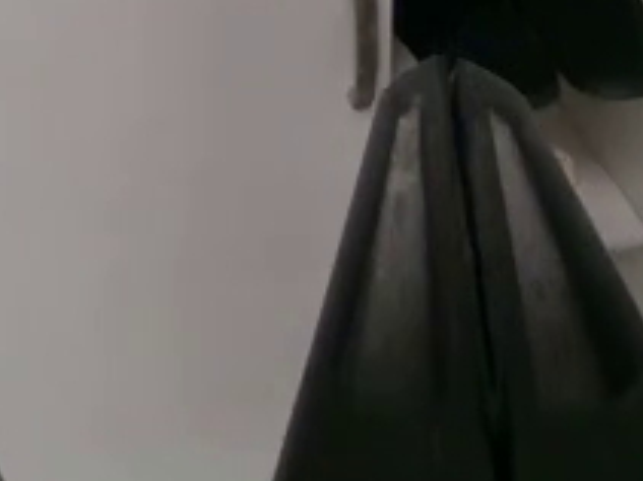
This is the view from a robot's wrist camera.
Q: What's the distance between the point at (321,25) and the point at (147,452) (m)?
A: 0.350 meters
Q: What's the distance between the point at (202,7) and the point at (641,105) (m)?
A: 0.465 meters
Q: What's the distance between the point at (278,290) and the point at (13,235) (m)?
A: 0.167 meters
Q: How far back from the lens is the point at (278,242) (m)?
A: 0.573 meters
